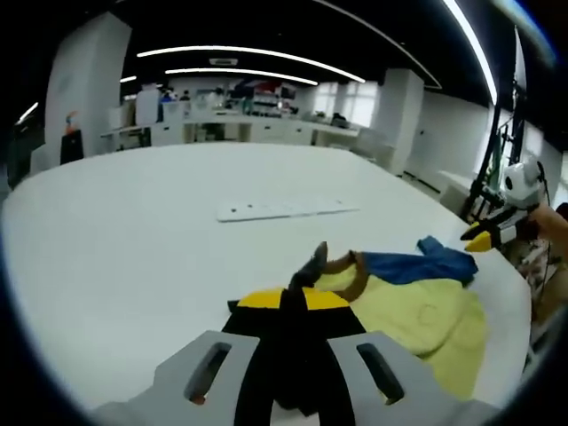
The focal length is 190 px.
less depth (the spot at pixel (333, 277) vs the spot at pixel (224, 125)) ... spot at pixel (333, 277)
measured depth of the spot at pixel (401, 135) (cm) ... 353
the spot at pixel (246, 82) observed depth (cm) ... 529
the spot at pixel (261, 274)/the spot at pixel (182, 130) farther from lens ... spot at pixel (182, 130)
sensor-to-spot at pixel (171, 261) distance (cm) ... 19
